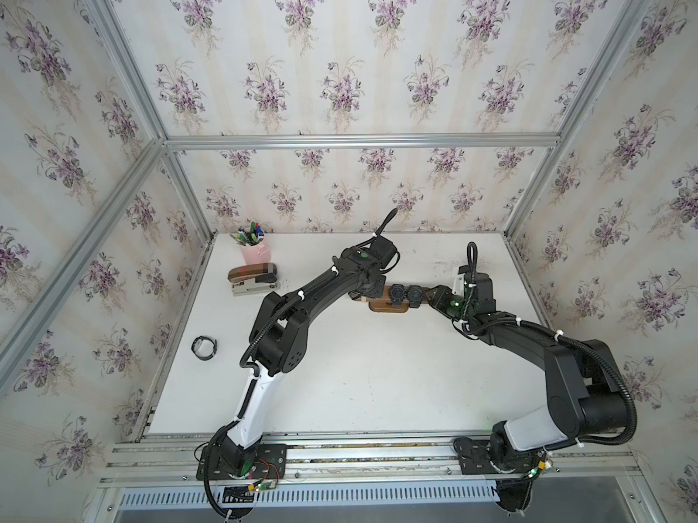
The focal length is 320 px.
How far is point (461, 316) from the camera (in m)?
0.784
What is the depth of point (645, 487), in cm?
72.0
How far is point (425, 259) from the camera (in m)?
1.150
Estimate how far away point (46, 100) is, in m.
0.606
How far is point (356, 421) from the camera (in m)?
0.802
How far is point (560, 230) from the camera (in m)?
1.003
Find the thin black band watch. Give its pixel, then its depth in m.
(196, 343), 0.899 m
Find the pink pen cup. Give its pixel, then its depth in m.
(258, 253), 1.049 m
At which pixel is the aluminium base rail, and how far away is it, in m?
(415, 456), 0.755 m
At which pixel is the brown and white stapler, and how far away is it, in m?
(255, 278), 1.022 m
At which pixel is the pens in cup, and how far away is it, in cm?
(251, 237), 103.4 cm
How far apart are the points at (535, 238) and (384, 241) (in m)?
0.684
